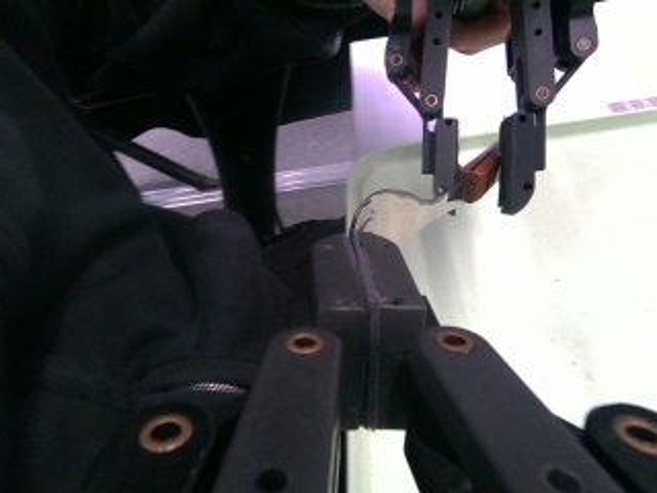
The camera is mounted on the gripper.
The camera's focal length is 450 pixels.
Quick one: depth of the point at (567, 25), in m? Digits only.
0.179
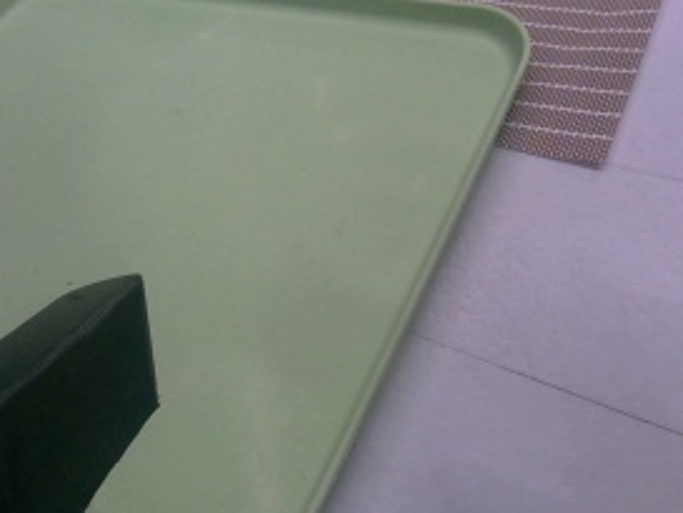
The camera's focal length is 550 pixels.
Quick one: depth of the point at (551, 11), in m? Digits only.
0.257
